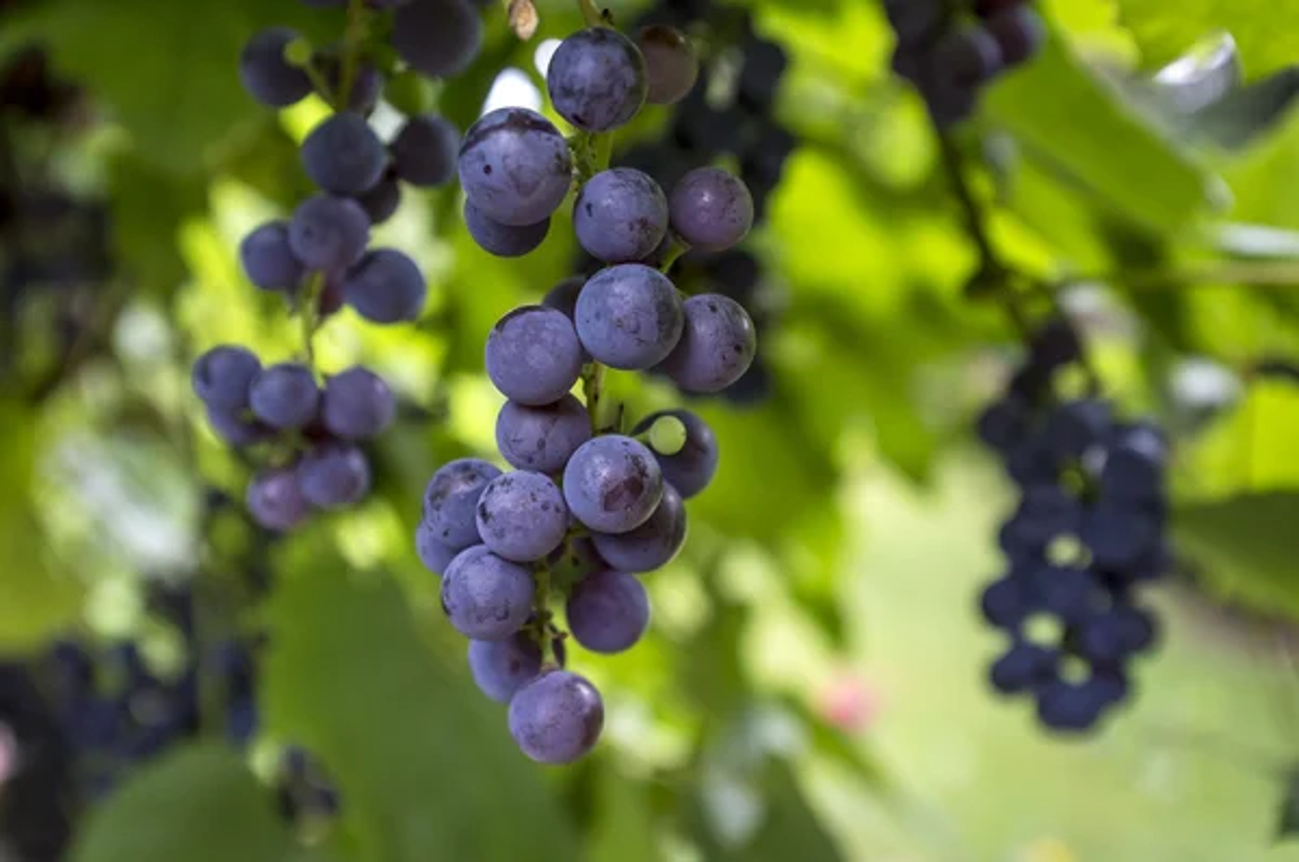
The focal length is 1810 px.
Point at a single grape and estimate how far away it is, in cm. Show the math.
Location: (516, 165)
Edges: (490, 113), (542, 219)
Size in the image = √((542 − 490)² + (219 − 113)²) = 118 px
Real size ≈ 1.8 cm
Distance = focal length × real size ÷ size in the image = 1810 × 1.8 ÷ 118 = 27.6 cm
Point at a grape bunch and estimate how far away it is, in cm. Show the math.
Location: (546, 429)
Edges: (540, 761), (624, 40)
Size in the image = √((624 − 540)² + (761 − 40)²) = 726 px
Real size ≈ 11.3 cm
Distance = focal length × real size ÷ size in the image = 1810 × 11.3 ÷ 726 = 28.2 cm
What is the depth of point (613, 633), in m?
0.31
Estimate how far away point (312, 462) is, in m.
0.36
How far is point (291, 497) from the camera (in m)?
0.36
